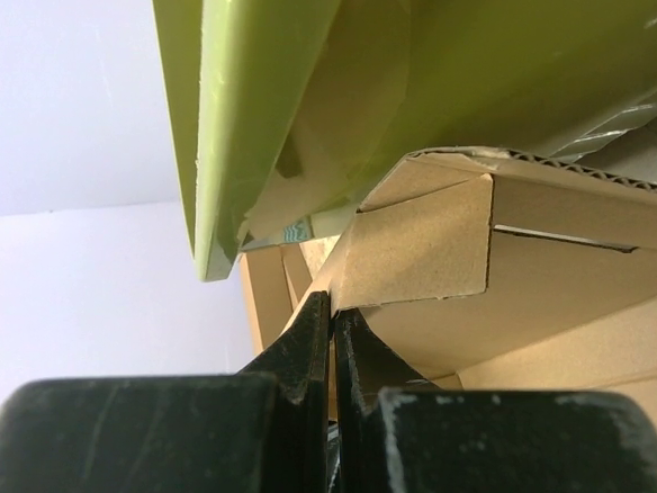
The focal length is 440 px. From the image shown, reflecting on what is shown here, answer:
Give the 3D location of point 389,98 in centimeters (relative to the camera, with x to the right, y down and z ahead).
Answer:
(1.3, -3.2, 9.7)

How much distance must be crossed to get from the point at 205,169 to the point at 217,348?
0.77m

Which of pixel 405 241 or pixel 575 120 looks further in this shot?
pixel 575 120

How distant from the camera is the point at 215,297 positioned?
0.86m

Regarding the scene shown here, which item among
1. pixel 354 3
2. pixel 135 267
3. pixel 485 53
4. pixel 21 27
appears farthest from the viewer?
pixel 135 267

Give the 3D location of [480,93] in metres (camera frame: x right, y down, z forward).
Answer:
(0.037, -0.037, 0.107)

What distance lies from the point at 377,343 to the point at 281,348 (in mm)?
21

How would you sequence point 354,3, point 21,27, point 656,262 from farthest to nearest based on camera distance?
point 21,27 > point 656,262 > point 354,3

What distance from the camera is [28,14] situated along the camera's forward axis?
1.617 feet

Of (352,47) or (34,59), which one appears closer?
(352,47)

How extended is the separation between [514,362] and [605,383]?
58mm

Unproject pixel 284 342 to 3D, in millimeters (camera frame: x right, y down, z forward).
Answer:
(-10, 22, 99)

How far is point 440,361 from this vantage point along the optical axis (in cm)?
27.9

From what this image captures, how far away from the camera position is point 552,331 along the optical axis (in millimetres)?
217

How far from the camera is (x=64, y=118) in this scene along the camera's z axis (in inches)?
25.32

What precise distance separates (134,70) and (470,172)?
0.62 meters

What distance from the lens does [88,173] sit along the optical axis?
76.9 centimetres

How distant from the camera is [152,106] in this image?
2.186ft

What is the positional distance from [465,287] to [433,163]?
0.03m

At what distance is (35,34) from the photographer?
1.696 ft

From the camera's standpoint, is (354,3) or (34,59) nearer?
(354,3)

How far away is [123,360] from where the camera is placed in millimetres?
770

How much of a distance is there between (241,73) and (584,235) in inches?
4.20
